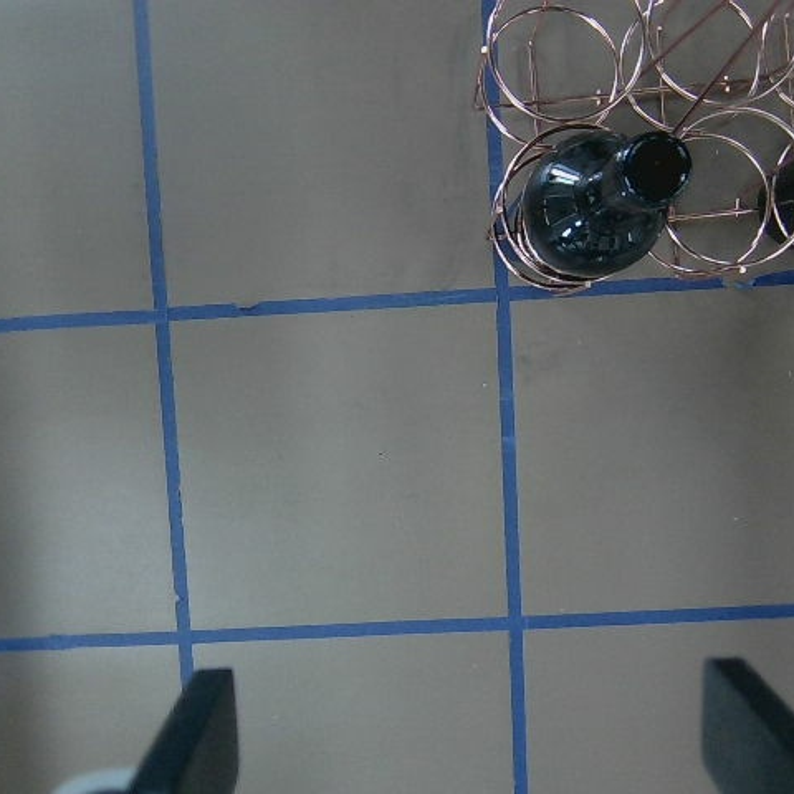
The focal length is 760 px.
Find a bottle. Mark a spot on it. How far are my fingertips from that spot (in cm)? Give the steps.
Where the fingertips would meet: pixel (465, 679), depth ≈ 16.0 cm
Bottle: pixel (593, 207), depth ≈ 34.7 cm
Forward = object depth − fingertip depth = 34.7 − 16.0 = 18.7 cm
Right of the fingertips ≈ 7.1 cm
Down from the fingertips ≈ -14.4 cm
Total distance = √(forward² + right² + down²) = √(18.7² + 7.1² + (-14.4)²) = 24.6 cm
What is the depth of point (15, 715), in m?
0.578
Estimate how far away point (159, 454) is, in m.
0.558
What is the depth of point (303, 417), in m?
0.553
